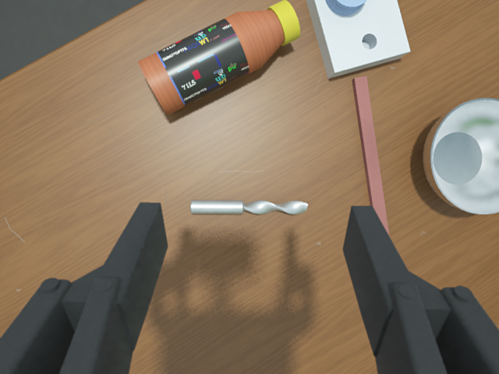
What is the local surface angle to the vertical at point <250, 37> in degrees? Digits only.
77
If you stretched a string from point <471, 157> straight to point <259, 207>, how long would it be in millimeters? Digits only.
196
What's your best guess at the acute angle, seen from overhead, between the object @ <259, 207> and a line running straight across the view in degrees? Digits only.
1
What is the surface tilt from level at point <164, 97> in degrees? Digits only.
41
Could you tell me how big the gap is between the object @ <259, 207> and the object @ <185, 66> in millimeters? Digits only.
70
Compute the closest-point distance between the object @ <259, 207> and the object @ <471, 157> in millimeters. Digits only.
99
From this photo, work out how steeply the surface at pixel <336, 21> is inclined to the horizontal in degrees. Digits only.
0
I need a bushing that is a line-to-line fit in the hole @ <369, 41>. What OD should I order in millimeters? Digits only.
13
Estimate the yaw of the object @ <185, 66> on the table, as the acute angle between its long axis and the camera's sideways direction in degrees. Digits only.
28
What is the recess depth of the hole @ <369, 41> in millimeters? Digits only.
15
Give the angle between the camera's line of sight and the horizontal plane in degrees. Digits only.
84
